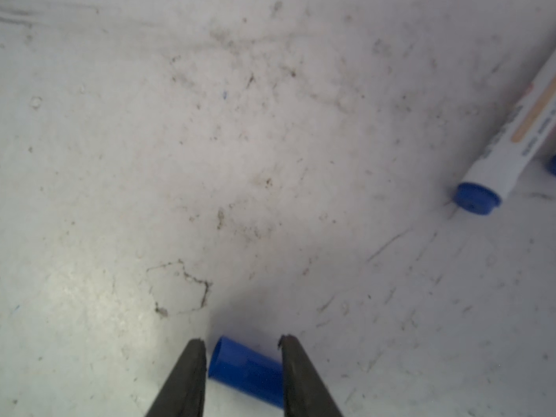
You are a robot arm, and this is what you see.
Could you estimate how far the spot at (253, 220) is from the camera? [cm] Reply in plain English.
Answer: The spot at (253, 220) has a depth from the camera of 10.3 cm.
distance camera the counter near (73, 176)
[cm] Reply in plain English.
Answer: Seen from the camera, the counter near (73, 176) lies at a depth of 8.8 cm.
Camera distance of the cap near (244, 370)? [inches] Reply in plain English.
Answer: The cap near (244, 370) lies at roughly 3.8 in from the camera.
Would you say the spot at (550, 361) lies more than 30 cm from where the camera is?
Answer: No.
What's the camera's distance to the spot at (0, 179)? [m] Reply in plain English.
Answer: In this image, the depth of the spot at (0, 179) is roughly 0.083 m.
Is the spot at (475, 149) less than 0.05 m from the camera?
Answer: No.
